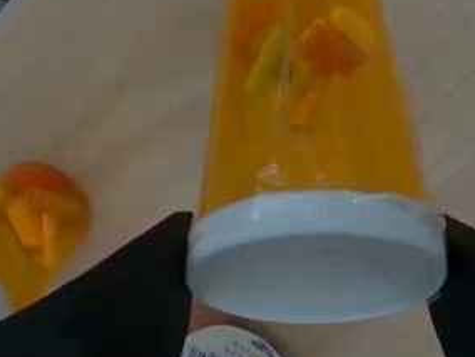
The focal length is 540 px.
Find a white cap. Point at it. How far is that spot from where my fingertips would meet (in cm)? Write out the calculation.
Where the fingertips would meet: at (316, 244), depth ≈ 11.0 cm
White cap: at (313, 255), depth ≈ 8.3 cm
Ahead = object depth - fingertip depth = 8.3 - 11.0 = -2.7 cm
Right of the fingertips ≈ -0.3 cm
Down from the fingertips ≈ -0.3 cm
Straight-line distance = sqrt(ahead^2 + right^2 + down^2) = sqrt((-2.7)^2 + (-0.3)^2 + (-0.3)^2) = 2.7 cm
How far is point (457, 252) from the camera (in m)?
0.09
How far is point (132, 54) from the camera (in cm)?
17.0
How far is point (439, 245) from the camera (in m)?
0.09
